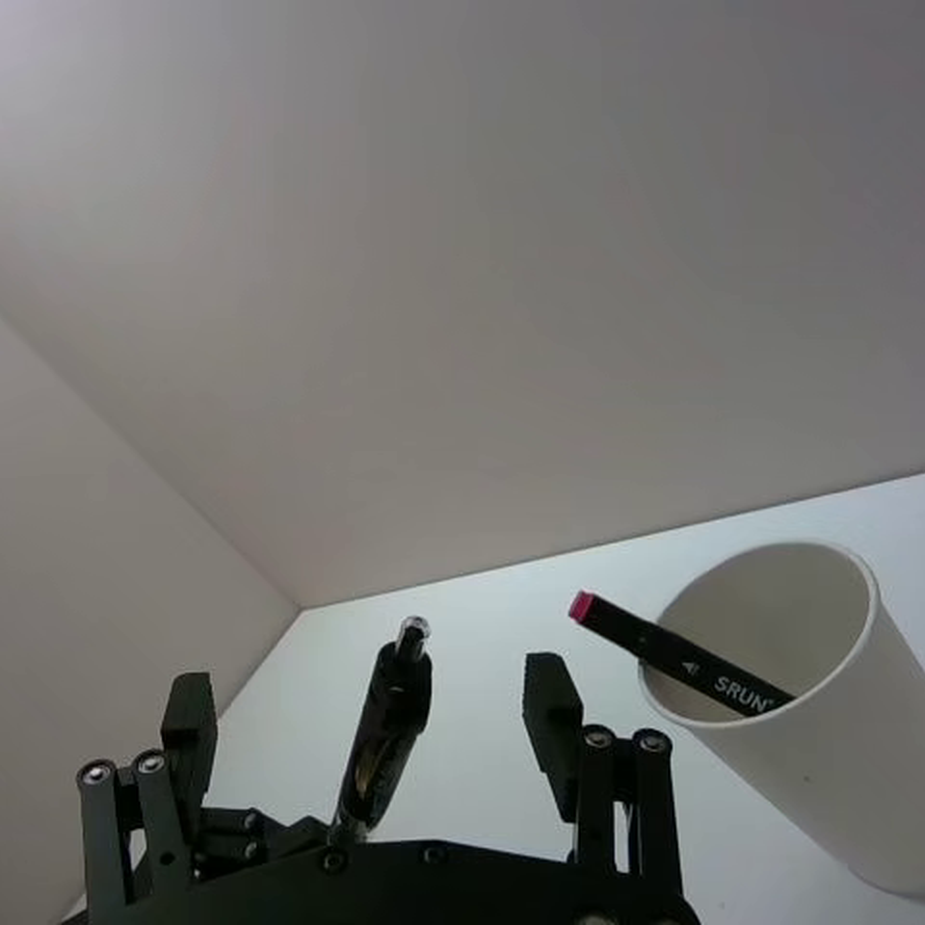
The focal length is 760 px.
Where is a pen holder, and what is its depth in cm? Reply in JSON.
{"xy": [862, 760], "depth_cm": 24.1}
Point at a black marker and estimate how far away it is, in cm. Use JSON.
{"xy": [669, 654], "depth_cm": 28.2}
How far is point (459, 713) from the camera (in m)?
0.59
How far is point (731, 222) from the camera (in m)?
0.40
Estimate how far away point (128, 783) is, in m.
0.14
